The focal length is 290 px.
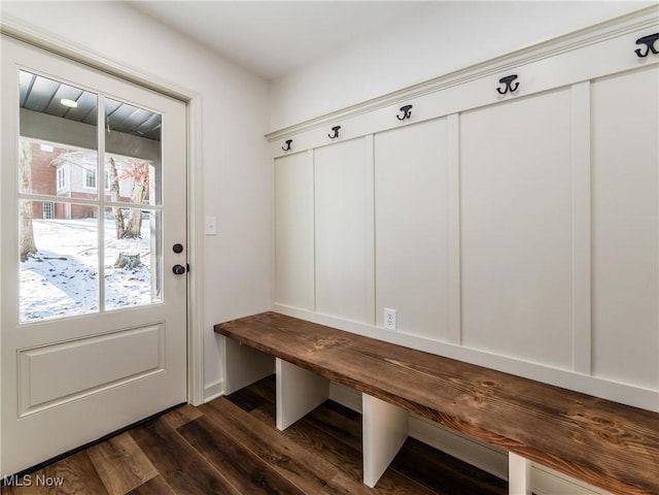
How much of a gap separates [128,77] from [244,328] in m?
1.64

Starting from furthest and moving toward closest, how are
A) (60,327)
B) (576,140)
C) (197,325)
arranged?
(197,325), (60,327), (576,140)

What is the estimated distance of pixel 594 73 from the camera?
112 centimetres

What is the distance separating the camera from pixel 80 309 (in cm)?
151

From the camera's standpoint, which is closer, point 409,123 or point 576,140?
point 576,140

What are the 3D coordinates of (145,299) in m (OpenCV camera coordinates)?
(-1.12, 0.32, 1.75)

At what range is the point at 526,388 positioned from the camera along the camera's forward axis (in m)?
1.21

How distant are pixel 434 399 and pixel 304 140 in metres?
1.79

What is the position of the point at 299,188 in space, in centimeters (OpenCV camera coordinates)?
(-23, -45, 217)

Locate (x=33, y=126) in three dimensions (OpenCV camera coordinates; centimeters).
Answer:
(-141, -58, 138)

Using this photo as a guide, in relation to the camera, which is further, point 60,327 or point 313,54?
point 313,54

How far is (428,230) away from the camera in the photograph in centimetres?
156

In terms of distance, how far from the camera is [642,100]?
1.06 meters

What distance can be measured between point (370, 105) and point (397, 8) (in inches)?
19.5

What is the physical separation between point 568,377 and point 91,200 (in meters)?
2.42

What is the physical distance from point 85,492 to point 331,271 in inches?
62.6

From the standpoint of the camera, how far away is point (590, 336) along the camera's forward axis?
1161mm

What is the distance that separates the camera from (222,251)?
80.7 inches

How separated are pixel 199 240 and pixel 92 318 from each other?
0.69 metres

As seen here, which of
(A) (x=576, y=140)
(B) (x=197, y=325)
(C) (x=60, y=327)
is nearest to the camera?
(A) (x=576, y=140)

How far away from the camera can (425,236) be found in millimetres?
1576

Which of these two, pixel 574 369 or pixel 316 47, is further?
pixel 316 47

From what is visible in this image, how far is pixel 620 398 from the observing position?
1103 millimetres
